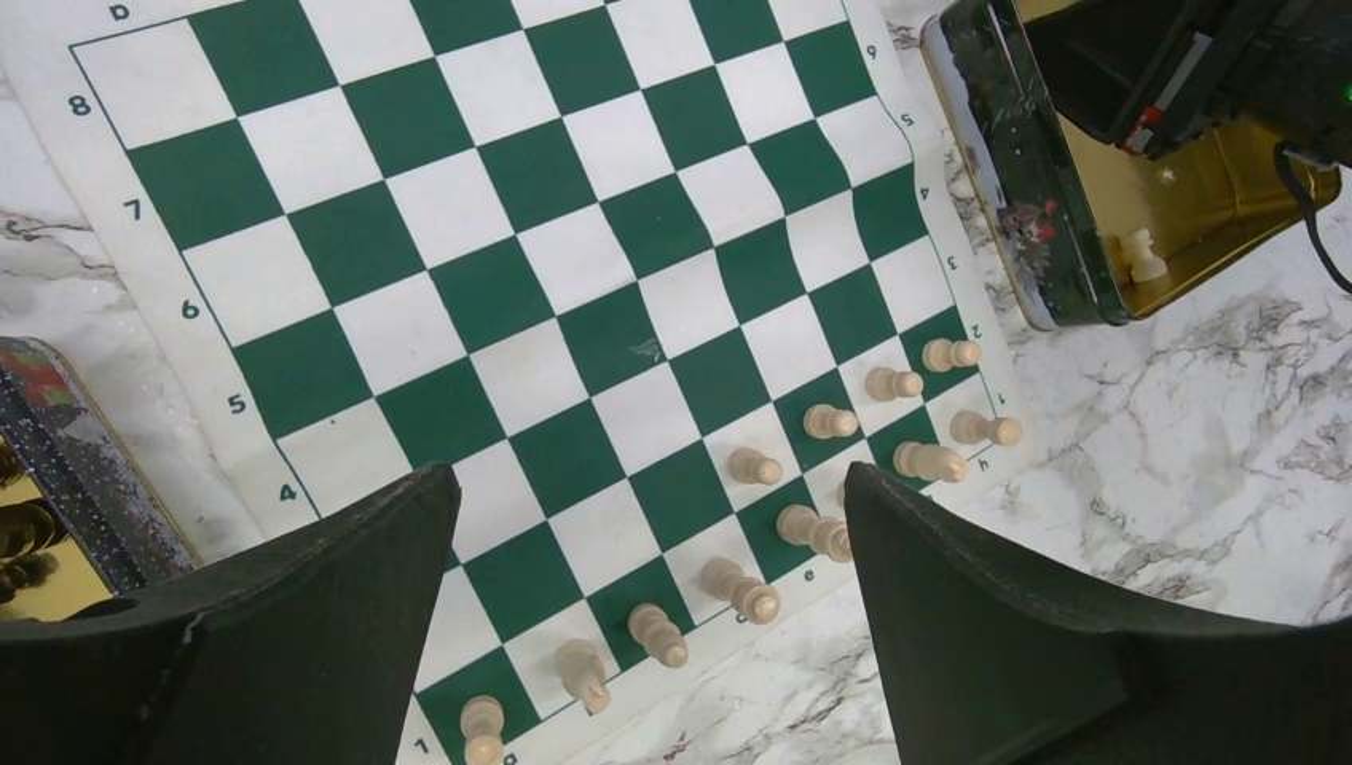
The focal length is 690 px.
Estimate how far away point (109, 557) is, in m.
0.195
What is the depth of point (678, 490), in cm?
29.8
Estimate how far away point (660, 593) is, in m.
0.296
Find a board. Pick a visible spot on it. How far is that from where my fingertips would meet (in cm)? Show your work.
Where the fingertips would meet: pixel (648, 478), depth ≈ 14.9 cm
Board: pixel (523, 238), depth ≈ 27.7 cm
Ahead = object depth - fingertip depth = 27.7 - 14.9 = 12.8 cm
Right of the fingertips ≈ -5.6 cm
Down from the fingertips ≈ -8.0 cm
Total distance = √(ahead² + right² + down²) = √(12.8² + (-5.6)² + (-8.0)²) = 16.1 cm
